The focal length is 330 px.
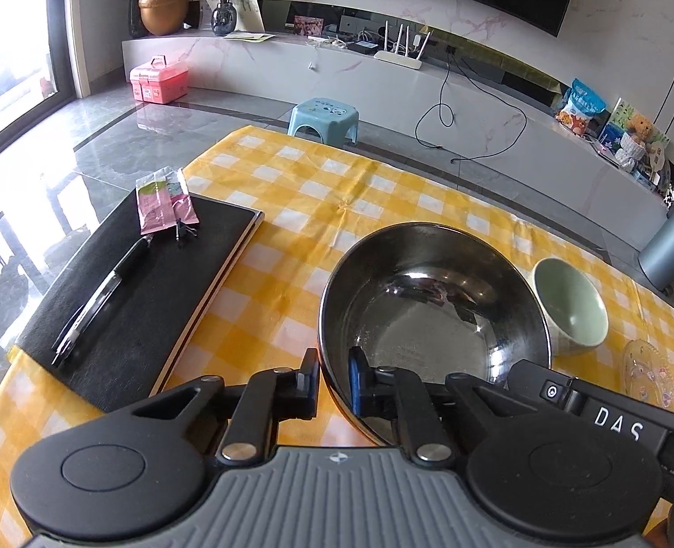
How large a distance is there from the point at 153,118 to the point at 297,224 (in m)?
1.381

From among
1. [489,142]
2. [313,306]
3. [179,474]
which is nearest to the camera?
[179,474]

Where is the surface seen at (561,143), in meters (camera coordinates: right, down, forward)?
(0.927, -0.541, 1.061)

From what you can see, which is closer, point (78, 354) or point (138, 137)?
point (78, 354)

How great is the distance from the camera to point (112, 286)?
0.685 feet

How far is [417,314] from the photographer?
184 mm

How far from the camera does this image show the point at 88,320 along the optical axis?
18.8cm

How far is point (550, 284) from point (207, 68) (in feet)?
5.639

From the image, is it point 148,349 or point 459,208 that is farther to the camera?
point 459,208

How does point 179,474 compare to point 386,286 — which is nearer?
point 179,474

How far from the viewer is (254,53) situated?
1.233 metres

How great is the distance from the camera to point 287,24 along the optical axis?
1.329 meters

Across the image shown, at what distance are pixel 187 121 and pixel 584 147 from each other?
1700 mm

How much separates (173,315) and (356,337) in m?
0.130

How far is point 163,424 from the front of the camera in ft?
0.209

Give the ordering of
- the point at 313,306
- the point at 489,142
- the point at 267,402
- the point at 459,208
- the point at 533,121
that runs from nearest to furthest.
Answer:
the point at 267,402
the point at 313,306
the point at 459,208
the point at 533,121
the point at 489,142

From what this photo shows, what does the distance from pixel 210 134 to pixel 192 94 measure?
0.488m

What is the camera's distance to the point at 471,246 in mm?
179

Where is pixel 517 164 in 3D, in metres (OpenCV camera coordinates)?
(0.767, -0.470, 1.208)

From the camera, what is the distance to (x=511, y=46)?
1.047 metres

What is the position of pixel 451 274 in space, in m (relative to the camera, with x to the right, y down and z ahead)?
(0.068, 0.000, 0.187)

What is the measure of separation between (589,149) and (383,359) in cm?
147.9

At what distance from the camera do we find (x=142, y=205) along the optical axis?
0.870 feet
